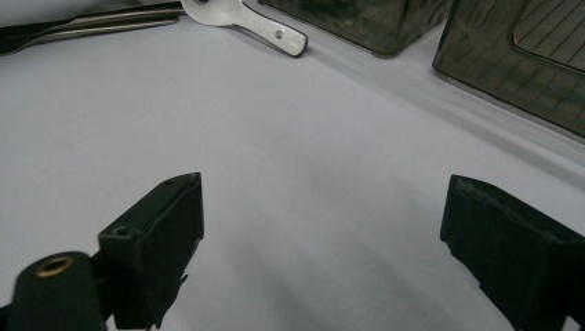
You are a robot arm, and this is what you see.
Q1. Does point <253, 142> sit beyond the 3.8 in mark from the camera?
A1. Yes.

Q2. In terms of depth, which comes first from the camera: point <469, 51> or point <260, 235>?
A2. Point <260, 235>.

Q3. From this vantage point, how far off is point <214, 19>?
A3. Around 10.0 in.

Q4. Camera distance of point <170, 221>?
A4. Around 2.7 in.

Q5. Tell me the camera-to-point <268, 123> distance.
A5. Around 7.0 in.

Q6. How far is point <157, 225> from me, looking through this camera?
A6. Around 2.5 in.

